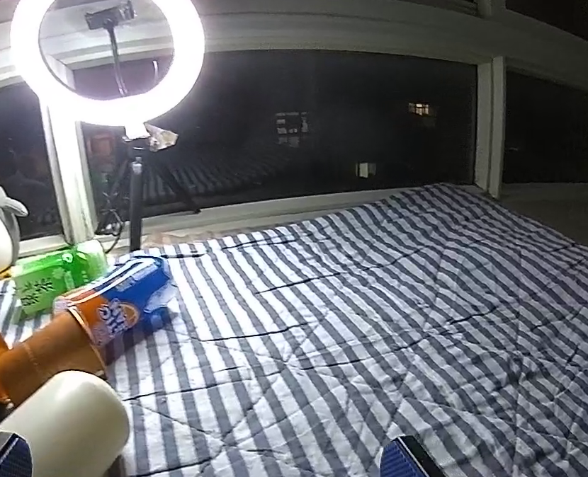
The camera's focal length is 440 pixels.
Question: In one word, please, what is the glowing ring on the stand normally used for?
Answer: Lighting

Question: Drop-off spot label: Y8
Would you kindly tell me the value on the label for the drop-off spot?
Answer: The drop-off spot is labelled Y8.

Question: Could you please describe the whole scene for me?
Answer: A striped, quilted cloth covers a surface beside large windows, and it is dark outside. Several items, including green, orange-and-blue and cream ones, are grouped on the left side. A bright ring-shaped light on a stand shines over them.

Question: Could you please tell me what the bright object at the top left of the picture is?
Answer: A ring light

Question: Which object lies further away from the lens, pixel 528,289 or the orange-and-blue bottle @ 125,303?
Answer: Pixel 528,289.

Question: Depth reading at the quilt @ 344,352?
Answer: 40.7 centimetres.

